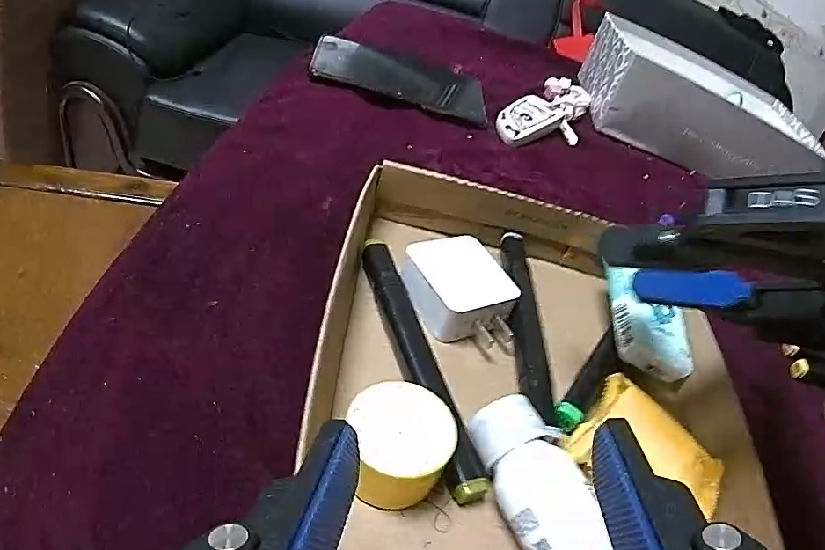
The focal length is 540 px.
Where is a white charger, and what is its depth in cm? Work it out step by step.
Pixel: (460, 291)
Opposite edges: (431, 239), (485, 329)
Size in the image = √((485 − 431)² + (329 − 239)²) = 105 px
True size ≈ 5.2 cm
Depth = focal length × true size ÷ size in the image = 540 × 5.2 ÷ 105 = 26.7 cm
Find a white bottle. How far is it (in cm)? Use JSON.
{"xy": [543, 498], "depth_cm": 17.9}
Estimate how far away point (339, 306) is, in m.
0.222
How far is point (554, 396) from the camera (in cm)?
23.7
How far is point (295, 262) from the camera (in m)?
0.255
